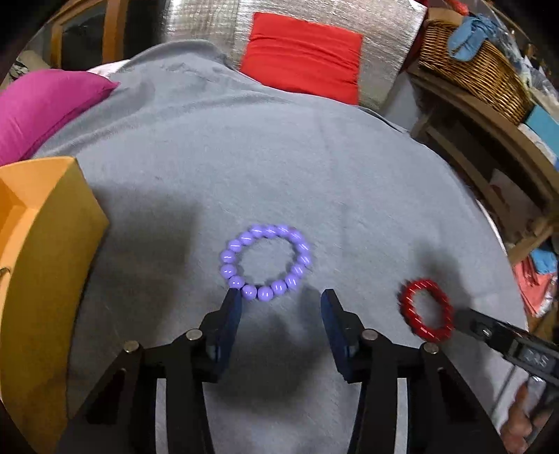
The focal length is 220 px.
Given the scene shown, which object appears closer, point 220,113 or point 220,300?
point 220,300

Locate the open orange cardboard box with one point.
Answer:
(42, 244)

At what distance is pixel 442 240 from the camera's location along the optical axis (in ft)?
0.664

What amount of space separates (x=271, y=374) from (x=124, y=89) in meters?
0.446

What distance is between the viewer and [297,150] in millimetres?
232

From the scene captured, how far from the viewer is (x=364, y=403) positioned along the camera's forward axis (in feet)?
0.145

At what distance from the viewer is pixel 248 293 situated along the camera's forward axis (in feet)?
0.395

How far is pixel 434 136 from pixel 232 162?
3.324 feet

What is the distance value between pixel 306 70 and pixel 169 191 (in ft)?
2.004

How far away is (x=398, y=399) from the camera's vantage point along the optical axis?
93 millimetres

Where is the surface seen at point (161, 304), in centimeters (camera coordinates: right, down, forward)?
(-7.0, 3.8, 10.9)

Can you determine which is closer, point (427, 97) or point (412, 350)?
point (412, 350)

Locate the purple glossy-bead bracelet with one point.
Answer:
[266,262]

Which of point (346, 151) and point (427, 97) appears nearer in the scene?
point (346, 151)

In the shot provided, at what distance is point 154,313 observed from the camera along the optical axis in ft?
0.344

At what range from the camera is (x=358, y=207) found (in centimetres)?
19.2

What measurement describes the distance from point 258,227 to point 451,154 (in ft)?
3.128

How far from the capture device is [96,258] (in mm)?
111

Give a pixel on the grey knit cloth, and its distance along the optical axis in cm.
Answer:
(280, 157), 21.5 cm

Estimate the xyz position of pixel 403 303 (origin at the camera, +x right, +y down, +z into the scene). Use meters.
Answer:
(0.094, 0.049, 0.139)
